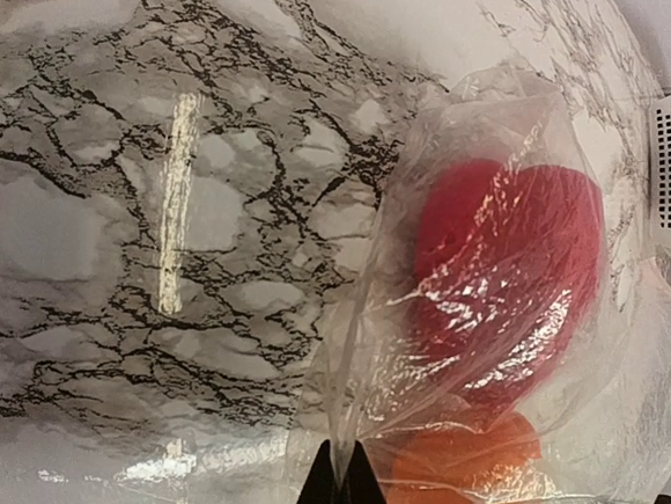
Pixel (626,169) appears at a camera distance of 32.6 centimeters.
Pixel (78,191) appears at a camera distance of 8.6 centimeters.
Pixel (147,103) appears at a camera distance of 9.3 centimeters.
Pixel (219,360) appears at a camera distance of 11.1 centimeters.
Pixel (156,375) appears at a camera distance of 10.0 centimeters.
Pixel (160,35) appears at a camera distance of 9.3 centimeters.
